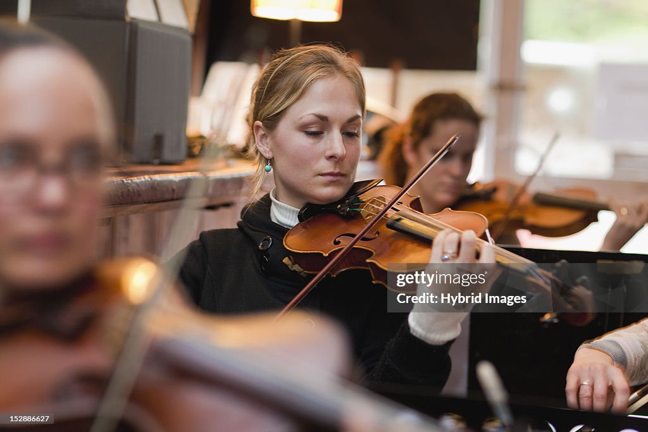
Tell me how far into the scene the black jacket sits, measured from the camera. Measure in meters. 1.72
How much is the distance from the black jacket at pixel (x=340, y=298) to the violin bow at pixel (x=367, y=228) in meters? 0.15
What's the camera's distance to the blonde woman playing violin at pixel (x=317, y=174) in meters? 1.73
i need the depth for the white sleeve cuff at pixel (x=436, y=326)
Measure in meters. 1.54
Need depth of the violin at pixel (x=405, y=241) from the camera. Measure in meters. 1.67
